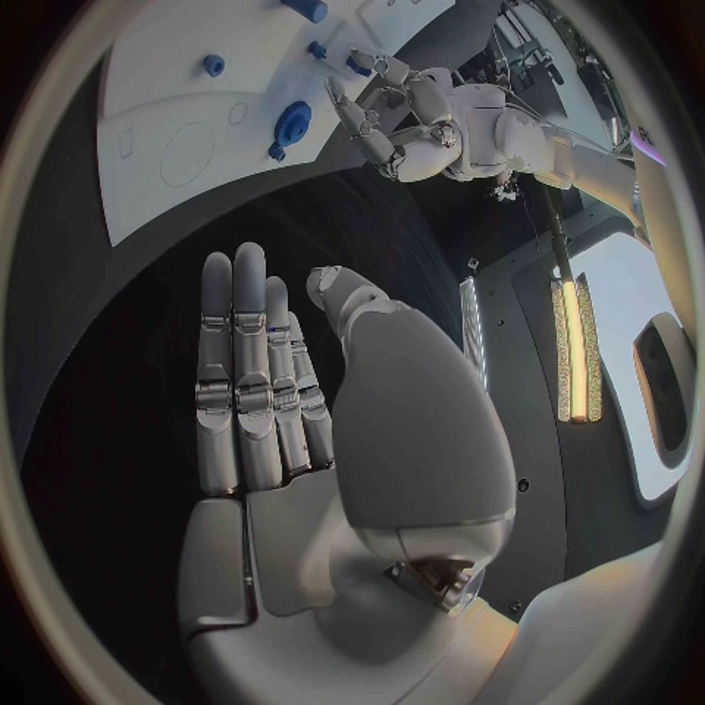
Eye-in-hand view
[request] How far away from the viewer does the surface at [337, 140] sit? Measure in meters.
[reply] 0.362 m
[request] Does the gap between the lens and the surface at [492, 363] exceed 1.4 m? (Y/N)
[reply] Y
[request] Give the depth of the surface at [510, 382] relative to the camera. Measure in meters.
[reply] 1.604 m
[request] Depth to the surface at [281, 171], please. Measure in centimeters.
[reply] 29.8 cm
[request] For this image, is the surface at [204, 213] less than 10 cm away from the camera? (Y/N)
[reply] N
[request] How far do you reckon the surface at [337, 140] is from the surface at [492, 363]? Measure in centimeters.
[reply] 231.7 cm
